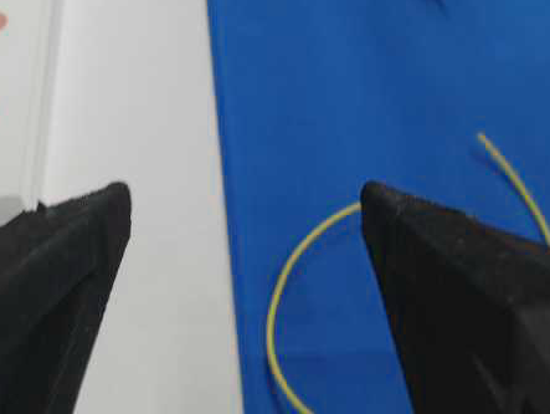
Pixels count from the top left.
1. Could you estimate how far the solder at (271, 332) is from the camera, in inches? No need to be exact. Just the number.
13
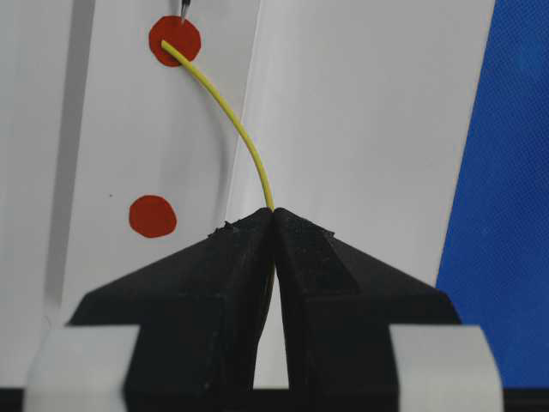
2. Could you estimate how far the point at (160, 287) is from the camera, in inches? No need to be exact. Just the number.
3
